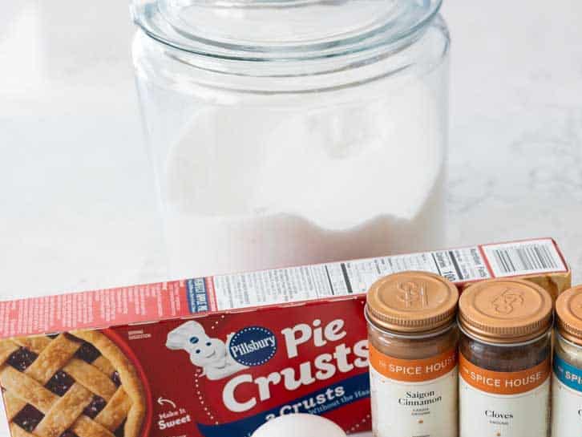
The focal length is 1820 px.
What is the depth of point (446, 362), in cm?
96.8
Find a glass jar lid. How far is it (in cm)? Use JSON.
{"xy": [505, 311], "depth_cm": 95.1}
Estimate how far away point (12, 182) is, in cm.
128.0
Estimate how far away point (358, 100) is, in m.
1.05
